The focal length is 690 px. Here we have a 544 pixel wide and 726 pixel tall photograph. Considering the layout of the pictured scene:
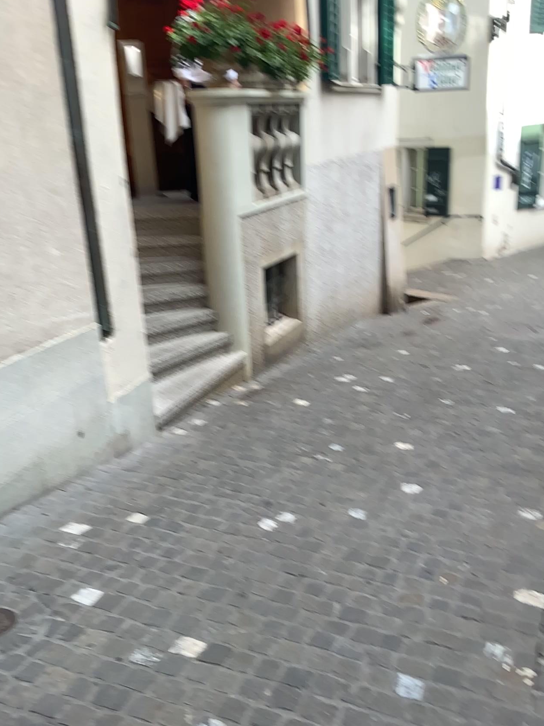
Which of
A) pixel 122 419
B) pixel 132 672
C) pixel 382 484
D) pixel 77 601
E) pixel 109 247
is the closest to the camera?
pixel 132 672

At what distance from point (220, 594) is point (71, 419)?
159 cm

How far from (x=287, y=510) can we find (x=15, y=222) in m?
1.92

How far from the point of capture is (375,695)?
217cm

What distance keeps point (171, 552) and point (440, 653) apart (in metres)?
1.18

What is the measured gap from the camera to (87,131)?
148 inches

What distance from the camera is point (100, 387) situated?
4.10 metres

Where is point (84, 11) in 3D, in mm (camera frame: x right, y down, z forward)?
(-988, -1848, 3612)

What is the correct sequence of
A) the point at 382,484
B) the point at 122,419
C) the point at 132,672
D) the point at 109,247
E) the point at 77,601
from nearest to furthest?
the point at 132,672
the point at 77,601
the point at 382,484
the point at 109,247
the point at 122,419

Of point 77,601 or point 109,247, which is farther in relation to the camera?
point 109,247

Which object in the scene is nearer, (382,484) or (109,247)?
(382,484)

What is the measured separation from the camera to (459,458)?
4144mm

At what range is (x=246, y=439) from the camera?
14.4 ft

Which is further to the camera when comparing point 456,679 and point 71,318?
point 71,318

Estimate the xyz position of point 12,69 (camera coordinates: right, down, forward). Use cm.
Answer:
(-121, -137, 320)

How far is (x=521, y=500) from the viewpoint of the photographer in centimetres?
360

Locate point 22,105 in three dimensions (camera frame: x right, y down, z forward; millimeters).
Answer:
(-1191, -1230, 3275)

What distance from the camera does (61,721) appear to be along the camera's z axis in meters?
2.00

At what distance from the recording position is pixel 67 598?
8.52ft

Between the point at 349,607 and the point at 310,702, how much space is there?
54 cm

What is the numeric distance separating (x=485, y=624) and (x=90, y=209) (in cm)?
290

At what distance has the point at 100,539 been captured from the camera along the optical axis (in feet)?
9.99

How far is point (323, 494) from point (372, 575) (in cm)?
79
